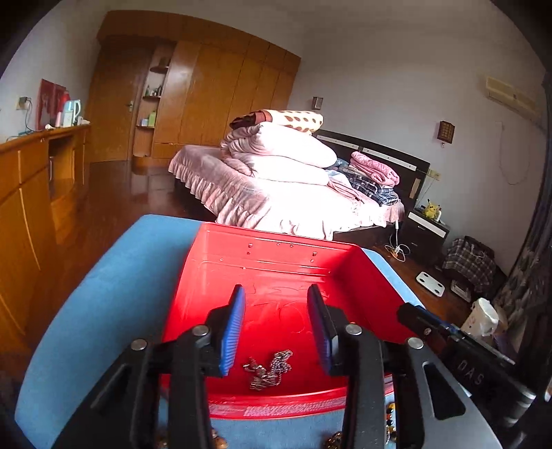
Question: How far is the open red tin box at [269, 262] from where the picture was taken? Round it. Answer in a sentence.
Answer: In camera coordinates, the open red tin box at [269, 262] has a depth of 1ft.

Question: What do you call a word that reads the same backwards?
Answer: A palindrome

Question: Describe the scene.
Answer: A dark gripper reaches over an open red container on a blue surface, with a small silvery chain-like item inside the container. Behind it is a bedroom with a bed covered in pink bedding, folded blankets and a dark nightstand. Wooden cabinets and doors line the left side and back of the room.

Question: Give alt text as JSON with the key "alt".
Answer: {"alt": "A robotic gripper over an open red container on a blue surface in a bedroom"}

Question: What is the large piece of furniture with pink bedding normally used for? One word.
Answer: Sleeping

